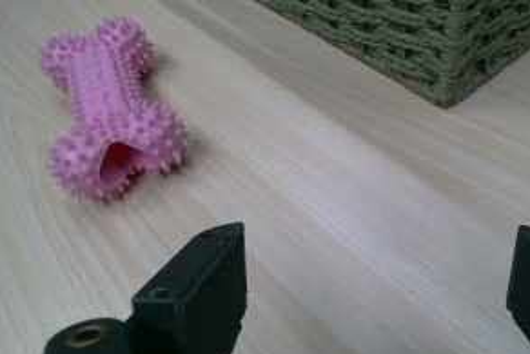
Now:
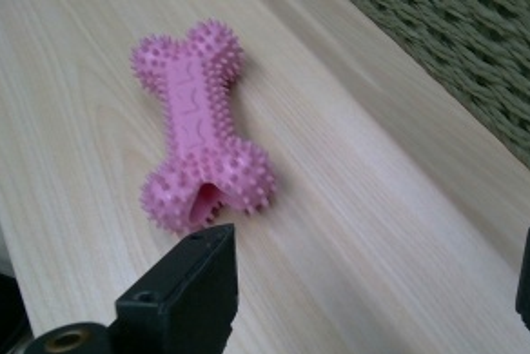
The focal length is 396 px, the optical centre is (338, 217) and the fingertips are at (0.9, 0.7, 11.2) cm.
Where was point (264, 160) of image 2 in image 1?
[170, 115]
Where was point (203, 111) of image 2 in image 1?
[110, 85]
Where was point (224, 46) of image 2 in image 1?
[130, 36]
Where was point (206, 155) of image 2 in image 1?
[112, 118]
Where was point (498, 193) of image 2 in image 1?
[399, 122]
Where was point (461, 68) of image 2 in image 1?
[350, 23]
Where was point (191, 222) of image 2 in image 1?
[104, 183]
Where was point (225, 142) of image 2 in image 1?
[131, 104]
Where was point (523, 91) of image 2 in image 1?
[399, 22]
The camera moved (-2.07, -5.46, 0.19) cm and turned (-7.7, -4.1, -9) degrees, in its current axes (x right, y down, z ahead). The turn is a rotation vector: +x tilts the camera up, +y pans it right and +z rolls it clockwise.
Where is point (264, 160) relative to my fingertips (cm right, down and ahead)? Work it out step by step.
Same point in image 1: (170, 115)
Lens distortion: small
With the camera's turn undone = (170, 115) rotated by (7.7, 4.1, 9) degrees = (218, 36)
Shift in y = 36 − 160 = -124 px
Pixels from centre = 36 − 217 = -181 px
Depth = (focal length × move down − pixels from centre × move ahead) ÷ shift = (396 × (-5.46) − (-181) × 0.19) ÷ (-124) = (-2162.16 − (-34.39)) ÷ (-124) = -2127.77 ÷ (-124) = 17.2 cm
Right of the camera = (x − centre x) × depth ÷ focal length = (264 − 338) × 17.2 ÷ 396 = -3.2 cm
Down from the camera = (y − centre y) × depth ÷ focal length = (160 − 217) × 17.2 ÷ 396 = -2.5 cm
Offset = (right, down, depth) − fingertips = (-3.2, -2.5, 17.2) − (0.9, 0.7, 11.2) = (-4.1, -3.2, 6.0) cm
Between the fingers? no
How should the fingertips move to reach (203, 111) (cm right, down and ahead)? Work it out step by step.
Same point in image 1: (110, 85)
Lens distortion: small
With the camera's turn undone = (110, 85) rotated by (7.7, 4.1, 9) degrees = (162, -4)
Shift in y = -4 − 111 = -115 px
Pixels from centre = -4 − 217 = -221 px
Depth = (focal length × move down − pixels from centre × move ahead) ÷ shift = (396 × (-5.46) − (-221) × 0.19) ÷ (-115) = (-2162.16 − (-41.99)) ÷ (-115) = -2120.17 ÷ (-115) = 18.4 cm
Right of the camera = (x − centre x) × depth ÷ focal length = (203 − 338) × 18.4 ÷ 396 = -6.3 cm
Down from the camera = (y − centre y) × depth ÷ focal length = (111 − 217) × 18.4 ÷ 396 = -4.9 cm
Offset = (right, down, depth) − fingertips = (-6.3, -4.9, 18.4) − (0.9, 0.7, 11.2) = (-7.2, -5.6, 7.2) cm
Between the fingers? no
